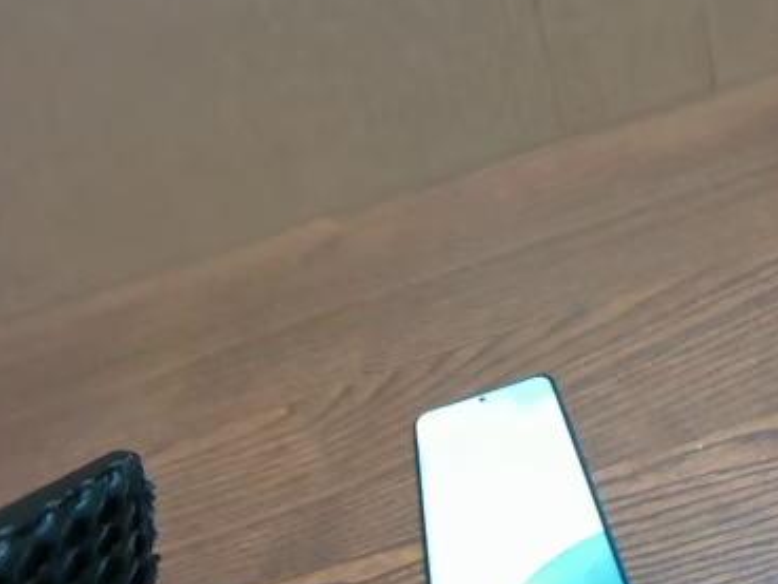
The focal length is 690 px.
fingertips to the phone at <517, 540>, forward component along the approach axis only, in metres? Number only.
0.128
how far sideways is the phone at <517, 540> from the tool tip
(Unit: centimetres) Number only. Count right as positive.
1.4
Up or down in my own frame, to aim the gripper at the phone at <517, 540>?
down
